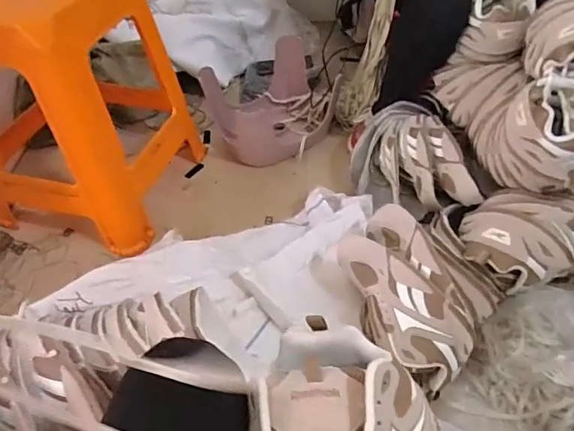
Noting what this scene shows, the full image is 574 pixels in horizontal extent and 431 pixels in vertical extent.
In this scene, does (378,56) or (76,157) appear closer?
(76,157)

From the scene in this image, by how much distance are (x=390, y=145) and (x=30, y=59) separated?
0.654m

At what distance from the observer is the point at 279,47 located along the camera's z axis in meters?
1.191

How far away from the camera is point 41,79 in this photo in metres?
0.740

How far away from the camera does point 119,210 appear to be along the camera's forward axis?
937 millimetres

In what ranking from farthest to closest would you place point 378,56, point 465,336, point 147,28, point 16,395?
point 378,56 > point 147,28 > point 465,336 > point 16,395

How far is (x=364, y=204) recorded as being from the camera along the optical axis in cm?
87.8

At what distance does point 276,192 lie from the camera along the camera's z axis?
108.0cm

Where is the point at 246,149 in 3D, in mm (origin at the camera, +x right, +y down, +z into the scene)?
(-92, -149, 1056)

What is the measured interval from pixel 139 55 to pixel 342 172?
592mm

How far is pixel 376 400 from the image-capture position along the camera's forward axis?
33.6cm

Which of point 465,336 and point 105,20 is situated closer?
point 465,336

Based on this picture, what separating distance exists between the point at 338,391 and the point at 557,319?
0.561 m

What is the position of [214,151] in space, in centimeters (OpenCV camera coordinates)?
(-19.1, -16.6, 122.4)

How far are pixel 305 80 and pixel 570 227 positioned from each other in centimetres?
76.8

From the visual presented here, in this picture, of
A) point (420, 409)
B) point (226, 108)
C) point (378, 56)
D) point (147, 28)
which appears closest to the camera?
point (420, 409)

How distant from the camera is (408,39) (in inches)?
39.51

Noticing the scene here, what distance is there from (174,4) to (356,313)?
3.274ft

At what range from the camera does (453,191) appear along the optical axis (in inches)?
33.47

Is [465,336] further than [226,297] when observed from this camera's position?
No

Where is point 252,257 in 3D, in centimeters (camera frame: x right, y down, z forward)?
(-6.4, 7.7, 86.6)

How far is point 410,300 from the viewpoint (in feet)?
2.246

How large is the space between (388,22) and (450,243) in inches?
21.12
